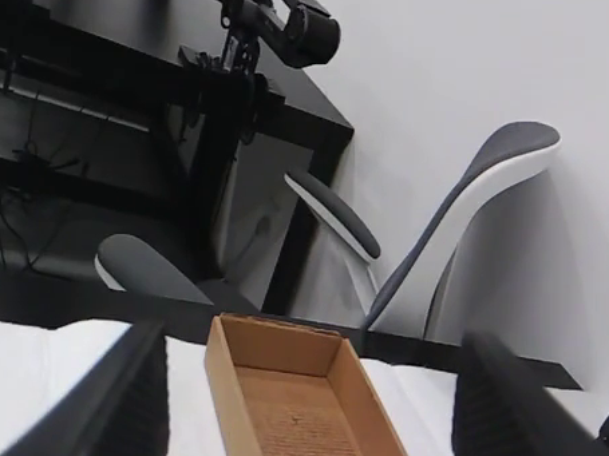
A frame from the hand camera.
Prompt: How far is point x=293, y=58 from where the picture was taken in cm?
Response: 96 cm.

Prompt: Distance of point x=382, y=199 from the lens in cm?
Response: 103 cm.

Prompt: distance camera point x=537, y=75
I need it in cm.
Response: 80 cm.

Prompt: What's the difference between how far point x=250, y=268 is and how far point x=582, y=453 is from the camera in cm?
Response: 117 cm.

